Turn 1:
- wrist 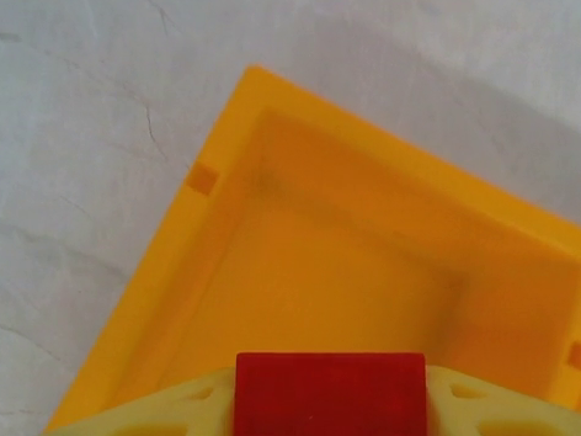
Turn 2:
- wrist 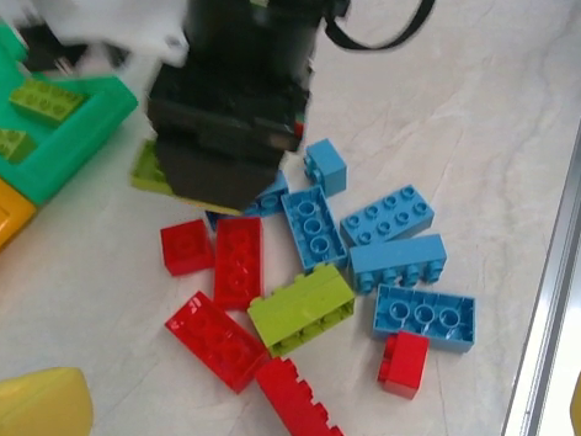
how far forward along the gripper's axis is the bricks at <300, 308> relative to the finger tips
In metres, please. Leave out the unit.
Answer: 0.180
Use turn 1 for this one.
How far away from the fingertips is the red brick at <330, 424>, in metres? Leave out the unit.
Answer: 0.019
